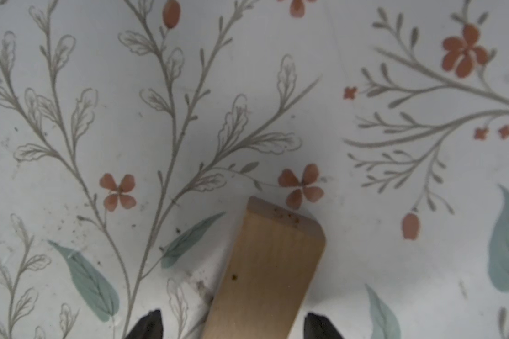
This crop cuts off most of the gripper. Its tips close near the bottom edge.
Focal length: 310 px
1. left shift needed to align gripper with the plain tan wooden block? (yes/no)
No.
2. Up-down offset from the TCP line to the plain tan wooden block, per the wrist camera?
Up 0.03 metres.
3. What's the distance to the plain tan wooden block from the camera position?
0.09 metres.
